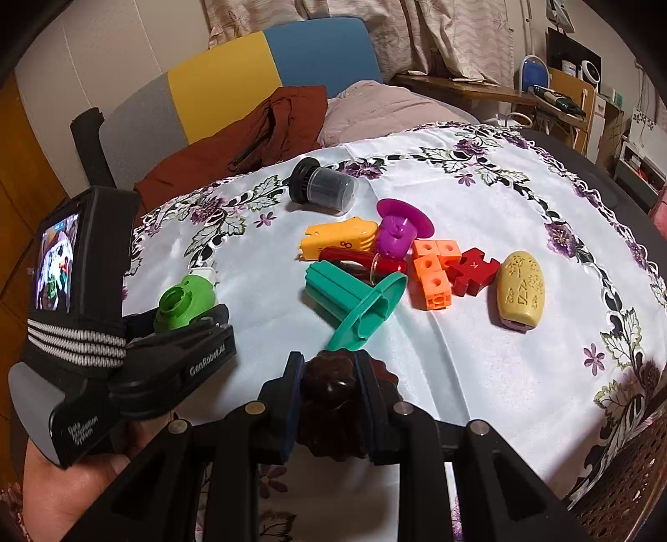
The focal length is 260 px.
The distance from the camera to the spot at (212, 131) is 70.8 centimetres.
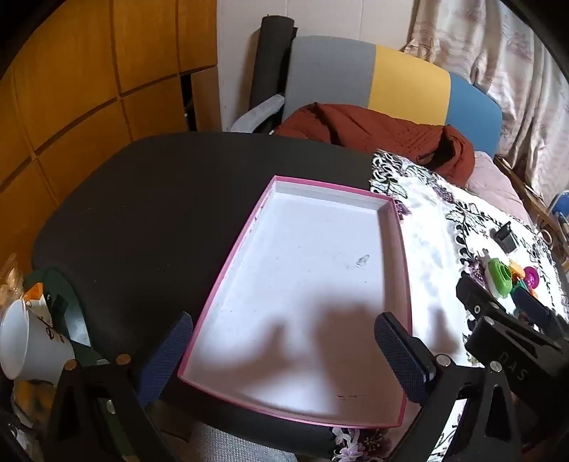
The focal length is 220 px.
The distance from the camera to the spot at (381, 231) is 29.0 centimetres.
